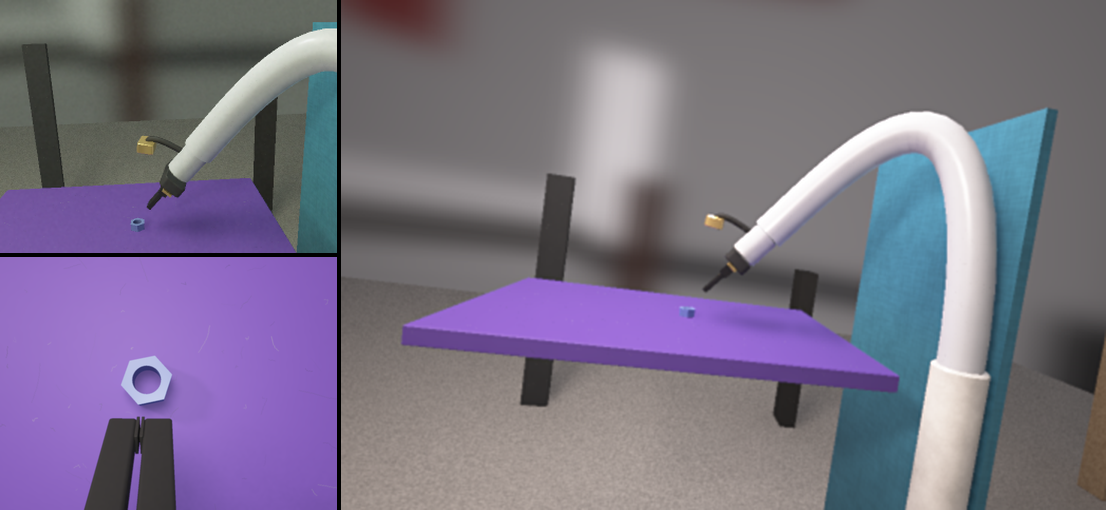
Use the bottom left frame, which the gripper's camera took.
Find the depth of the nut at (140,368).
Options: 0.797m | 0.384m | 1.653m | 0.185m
0.185m
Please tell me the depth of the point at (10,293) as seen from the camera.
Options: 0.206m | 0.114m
0.206m
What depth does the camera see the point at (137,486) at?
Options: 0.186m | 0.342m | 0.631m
0.186m
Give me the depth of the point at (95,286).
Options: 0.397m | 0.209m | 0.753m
0.209m
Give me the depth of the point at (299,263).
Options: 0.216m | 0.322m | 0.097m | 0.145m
0.216m
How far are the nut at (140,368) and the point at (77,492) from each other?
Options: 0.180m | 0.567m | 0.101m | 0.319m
0.101m
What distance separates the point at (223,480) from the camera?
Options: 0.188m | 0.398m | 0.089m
0.188m
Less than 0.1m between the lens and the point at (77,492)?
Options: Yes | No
No
